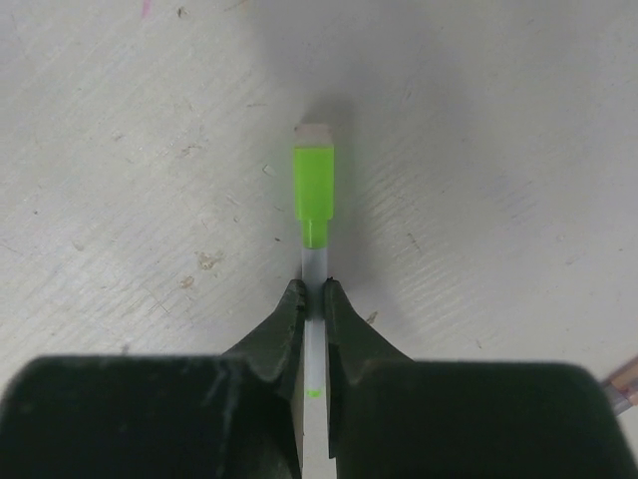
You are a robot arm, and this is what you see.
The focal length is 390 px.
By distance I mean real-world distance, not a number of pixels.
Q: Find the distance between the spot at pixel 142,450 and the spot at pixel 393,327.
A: Roughly 140 mm.
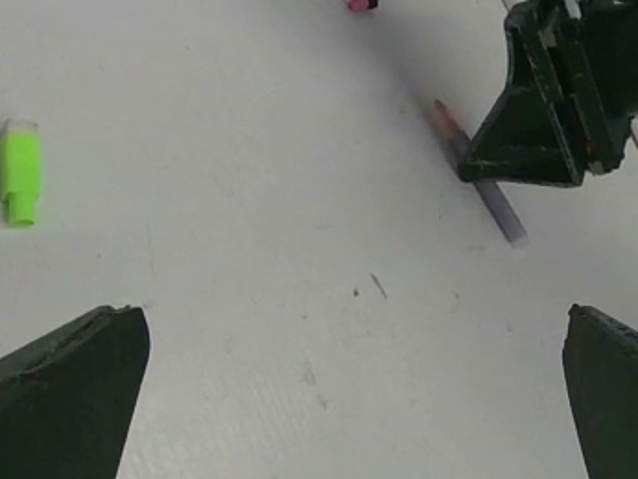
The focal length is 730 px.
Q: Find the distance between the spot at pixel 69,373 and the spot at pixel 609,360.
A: Roughly 88 mm.
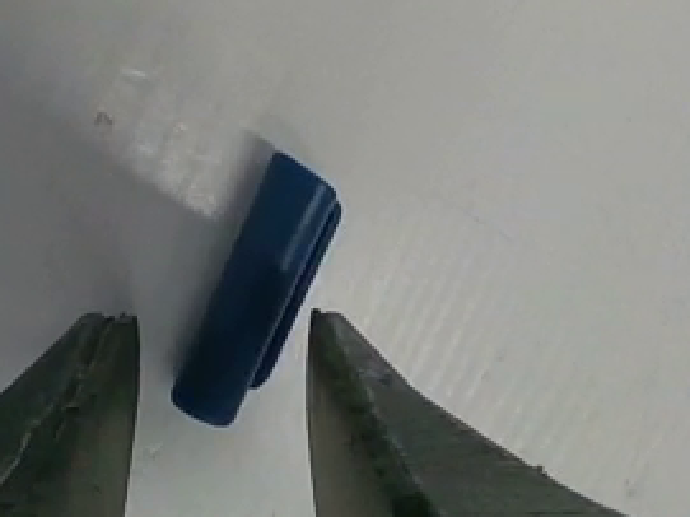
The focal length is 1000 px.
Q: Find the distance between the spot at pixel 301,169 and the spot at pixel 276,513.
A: Roughly 61 mm.
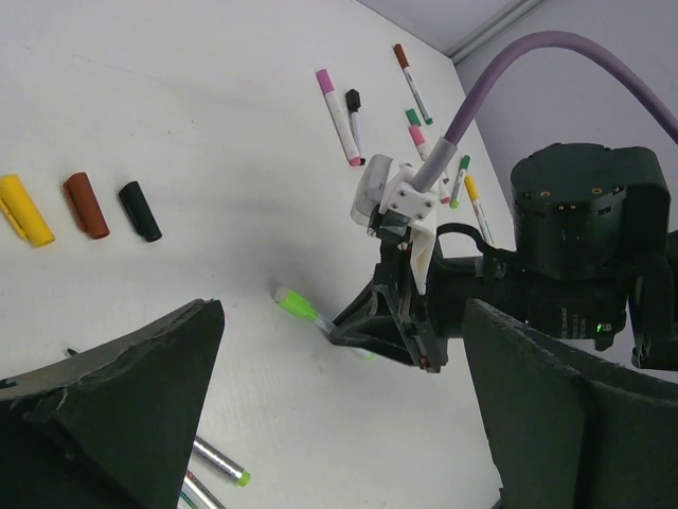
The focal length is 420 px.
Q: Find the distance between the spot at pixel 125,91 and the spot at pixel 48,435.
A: Roughly 310 mm.
